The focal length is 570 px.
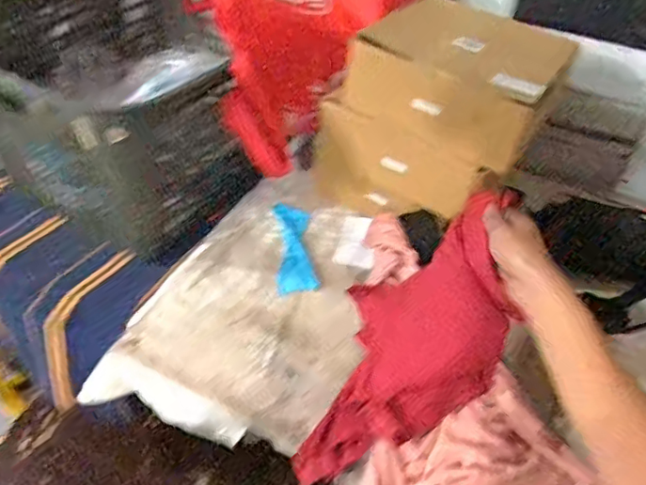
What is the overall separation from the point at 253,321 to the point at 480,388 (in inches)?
12.13

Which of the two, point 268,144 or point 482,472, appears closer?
point 482,472

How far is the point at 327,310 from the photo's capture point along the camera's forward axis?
79.3 cm

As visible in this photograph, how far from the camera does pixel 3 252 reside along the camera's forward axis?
87.7 centimetres

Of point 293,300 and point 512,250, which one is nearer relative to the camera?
point 512,250

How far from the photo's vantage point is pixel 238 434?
0.712m

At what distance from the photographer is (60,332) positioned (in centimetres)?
88.0

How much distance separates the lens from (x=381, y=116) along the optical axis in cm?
78.5

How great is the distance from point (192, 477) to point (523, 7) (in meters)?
1.078

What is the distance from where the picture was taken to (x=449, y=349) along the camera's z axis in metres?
0.696

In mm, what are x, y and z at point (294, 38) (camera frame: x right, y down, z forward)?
(-44, -315, 876)

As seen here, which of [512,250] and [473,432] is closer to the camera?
[512,250]

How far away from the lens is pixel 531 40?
909 millimetres

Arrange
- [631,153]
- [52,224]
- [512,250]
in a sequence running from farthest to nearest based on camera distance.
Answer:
[631,153] > [52,224] > [512,250]

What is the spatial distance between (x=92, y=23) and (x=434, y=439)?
104.3 centimetres

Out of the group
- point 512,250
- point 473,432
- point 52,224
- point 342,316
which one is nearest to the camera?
point 512,250

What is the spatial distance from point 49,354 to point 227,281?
33.1 centimetres

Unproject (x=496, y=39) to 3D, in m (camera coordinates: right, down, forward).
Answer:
(0.284, -0.332, 0.935)

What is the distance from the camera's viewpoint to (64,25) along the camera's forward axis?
3.777 ft

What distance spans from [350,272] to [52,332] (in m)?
0.470

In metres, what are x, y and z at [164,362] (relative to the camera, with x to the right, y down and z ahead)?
(-0.199, 0.150, 0.711)

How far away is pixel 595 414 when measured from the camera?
474 mm

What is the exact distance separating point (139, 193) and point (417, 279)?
0.441 m
